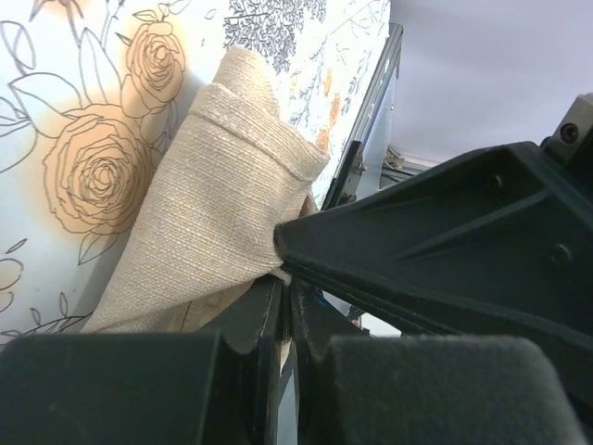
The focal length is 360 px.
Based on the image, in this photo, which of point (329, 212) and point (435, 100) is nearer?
point (329, 212)

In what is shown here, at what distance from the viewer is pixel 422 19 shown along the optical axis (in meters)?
0.468

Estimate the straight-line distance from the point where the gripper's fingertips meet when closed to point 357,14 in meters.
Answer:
0.259

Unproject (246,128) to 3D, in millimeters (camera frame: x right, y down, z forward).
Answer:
(-12, -28, 106)

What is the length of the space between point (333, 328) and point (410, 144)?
67.5cm

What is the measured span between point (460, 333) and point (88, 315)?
11.4cm

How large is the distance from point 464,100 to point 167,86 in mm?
552

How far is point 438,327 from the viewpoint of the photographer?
9.7cm

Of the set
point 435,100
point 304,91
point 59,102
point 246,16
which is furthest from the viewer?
point 435,100

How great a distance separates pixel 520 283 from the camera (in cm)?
9.8

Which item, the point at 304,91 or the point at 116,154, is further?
the point at 304,91

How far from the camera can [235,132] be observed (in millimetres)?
105

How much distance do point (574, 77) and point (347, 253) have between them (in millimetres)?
537

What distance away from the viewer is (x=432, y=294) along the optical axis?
3.72 inches

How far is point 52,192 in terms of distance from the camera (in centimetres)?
9.7

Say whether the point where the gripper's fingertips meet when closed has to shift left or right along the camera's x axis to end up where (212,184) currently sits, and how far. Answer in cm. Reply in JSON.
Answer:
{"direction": "left", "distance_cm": 2.1}

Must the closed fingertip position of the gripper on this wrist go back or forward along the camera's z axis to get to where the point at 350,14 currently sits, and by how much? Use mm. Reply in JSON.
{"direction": "forward", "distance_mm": 141}

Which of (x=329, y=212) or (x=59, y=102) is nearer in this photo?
(x=59, y=102)

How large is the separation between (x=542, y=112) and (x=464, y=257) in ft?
1.823

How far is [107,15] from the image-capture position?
3.86 inches

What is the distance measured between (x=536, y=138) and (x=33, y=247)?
677 millimetres

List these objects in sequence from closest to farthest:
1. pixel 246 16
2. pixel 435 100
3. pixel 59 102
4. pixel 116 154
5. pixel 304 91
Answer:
pixel 59 102 → pixel 116 154 → pixel 246 16 → pixel 304 91 → pixel 435 100

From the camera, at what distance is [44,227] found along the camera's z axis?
9.7cm

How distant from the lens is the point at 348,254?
0.353ft

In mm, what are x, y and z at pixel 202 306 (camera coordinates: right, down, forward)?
(-29, 27, 120)

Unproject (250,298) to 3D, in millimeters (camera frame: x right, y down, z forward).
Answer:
(-11, 20, 102)

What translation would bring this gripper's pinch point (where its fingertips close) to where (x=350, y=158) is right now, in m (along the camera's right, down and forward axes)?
(0.071, -0.093, 0.261)
